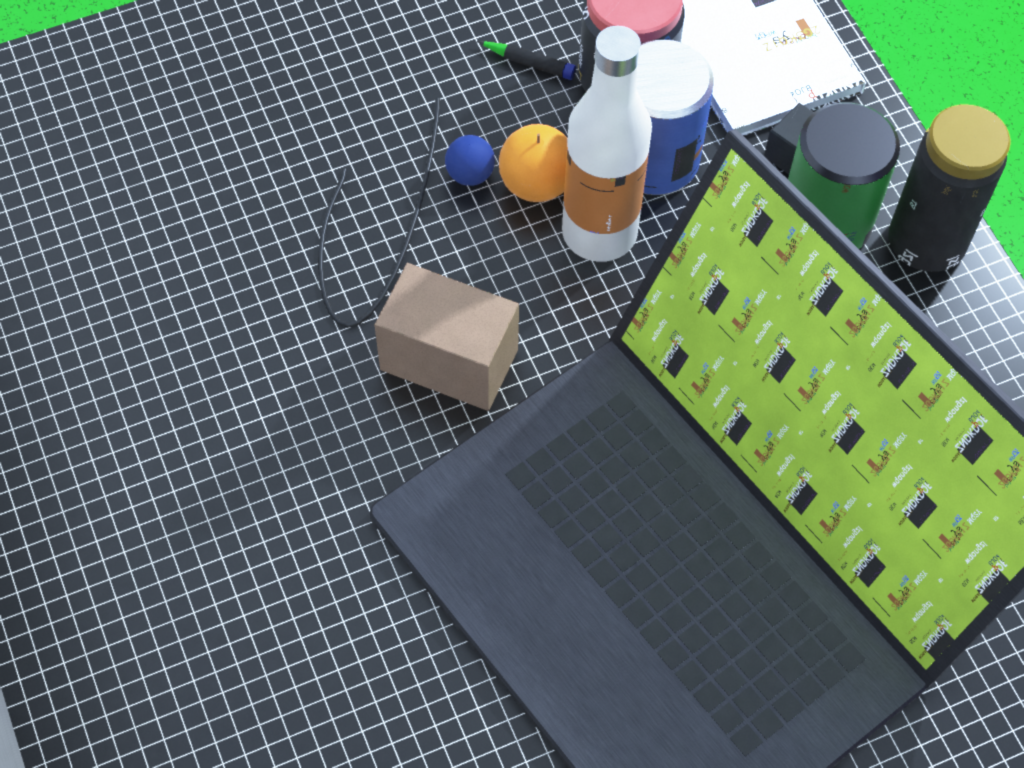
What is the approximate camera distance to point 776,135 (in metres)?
1.363

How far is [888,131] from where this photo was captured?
4.187ft

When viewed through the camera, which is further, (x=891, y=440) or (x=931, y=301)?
(x=931, y=301)

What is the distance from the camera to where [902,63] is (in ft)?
7.543

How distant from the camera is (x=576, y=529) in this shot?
1.232m

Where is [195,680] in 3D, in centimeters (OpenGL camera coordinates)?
(-21.9, -20.5, -119.2)

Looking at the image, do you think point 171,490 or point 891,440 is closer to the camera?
point 891,440

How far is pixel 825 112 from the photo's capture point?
1.284 m

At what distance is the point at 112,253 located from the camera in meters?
1.351

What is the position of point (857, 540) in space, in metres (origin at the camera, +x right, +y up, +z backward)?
(0.238, -0.108, -1.188)

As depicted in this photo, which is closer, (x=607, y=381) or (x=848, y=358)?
(x=848, y=358)

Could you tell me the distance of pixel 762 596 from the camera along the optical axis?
121.0 centimetres

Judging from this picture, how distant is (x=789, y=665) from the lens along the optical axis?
118.7cm

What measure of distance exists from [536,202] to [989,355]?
14.61 inches

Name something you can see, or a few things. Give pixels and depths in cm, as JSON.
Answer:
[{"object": "can", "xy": [846, 165], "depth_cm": 126.2}, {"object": "ball", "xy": [469, 160], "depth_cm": 135.0}]

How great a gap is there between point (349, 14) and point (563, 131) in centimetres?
21.6

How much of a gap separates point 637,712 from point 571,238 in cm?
37.9

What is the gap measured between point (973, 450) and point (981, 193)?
242 mm
